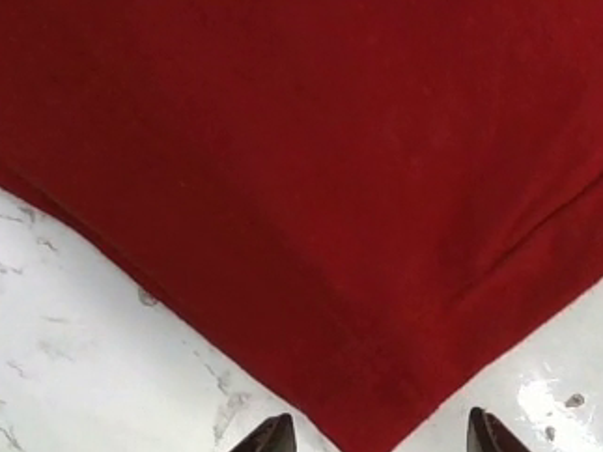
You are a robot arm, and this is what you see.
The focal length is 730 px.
Prompt: How far is the red cloth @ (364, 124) from my fingertips? No need to be exact.
Response: 6 cm

